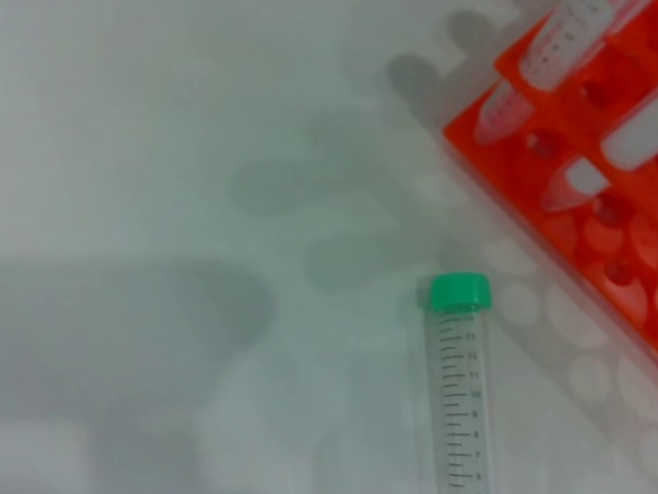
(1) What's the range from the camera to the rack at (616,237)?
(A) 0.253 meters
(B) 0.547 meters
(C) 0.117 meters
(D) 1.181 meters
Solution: A
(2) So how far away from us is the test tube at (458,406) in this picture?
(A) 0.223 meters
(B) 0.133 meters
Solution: A
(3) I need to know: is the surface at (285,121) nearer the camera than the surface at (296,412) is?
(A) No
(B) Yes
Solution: A
